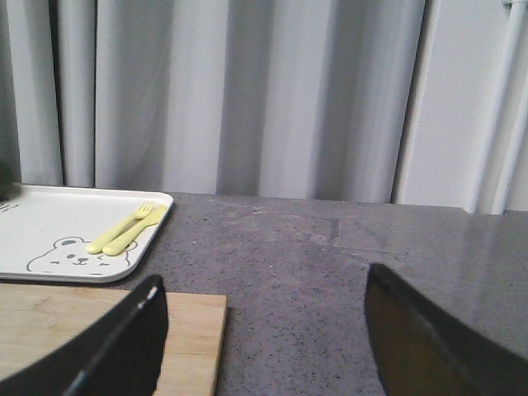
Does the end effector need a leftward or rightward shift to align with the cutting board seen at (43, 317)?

left

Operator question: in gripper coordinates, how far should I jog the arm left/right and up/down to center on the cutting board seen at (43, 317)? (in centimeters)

It's 20.1 centimeters to the left and 16.7 centimeters down.

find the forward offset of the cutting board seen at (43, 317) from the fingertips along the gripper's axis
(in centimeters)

That'd be 20.5 centimeters.

